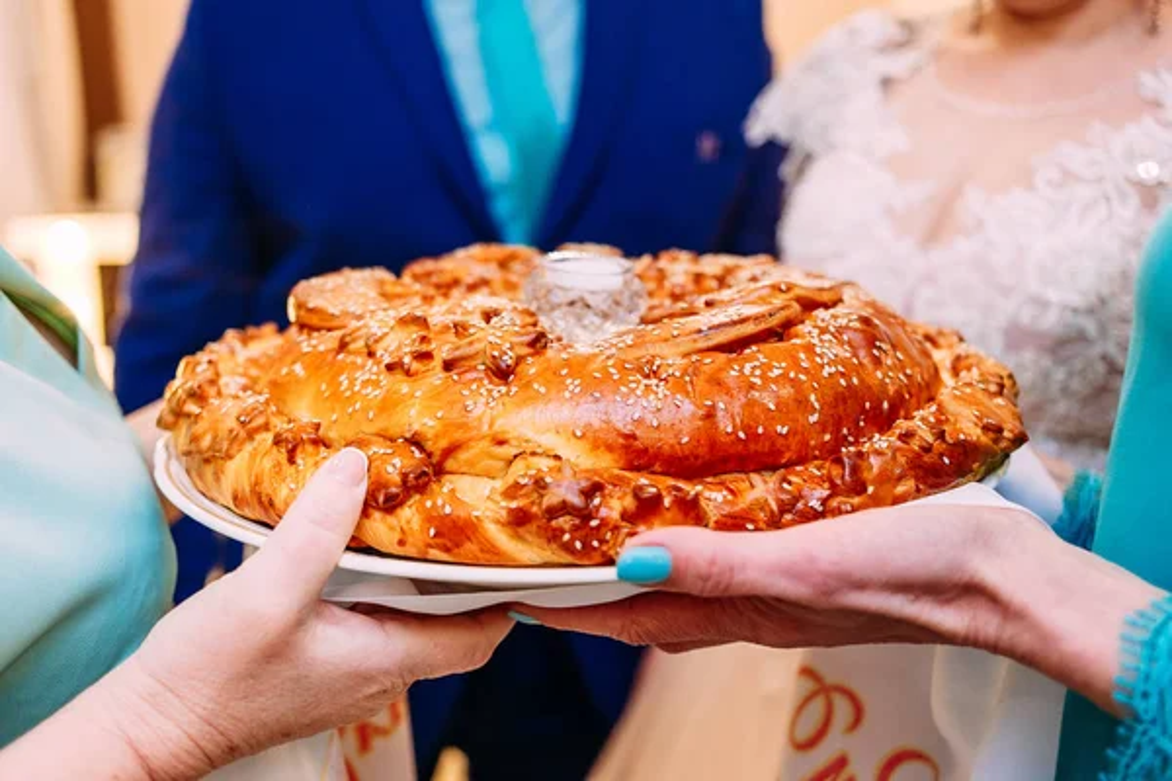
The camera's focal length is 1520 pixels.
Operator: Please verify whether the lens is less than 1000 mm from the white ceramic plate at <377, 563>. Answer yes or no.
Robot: yes
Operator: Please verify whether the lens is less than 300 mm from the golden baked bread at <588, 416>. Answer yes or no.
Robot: no
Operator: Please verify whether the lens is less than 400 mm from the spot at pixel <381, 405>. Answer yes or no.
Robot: no
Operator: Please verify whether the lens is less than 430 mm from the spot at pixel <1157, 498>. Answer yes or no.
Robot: no
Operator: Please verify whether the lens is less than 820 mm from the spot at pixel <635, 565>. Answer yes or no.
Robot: yes
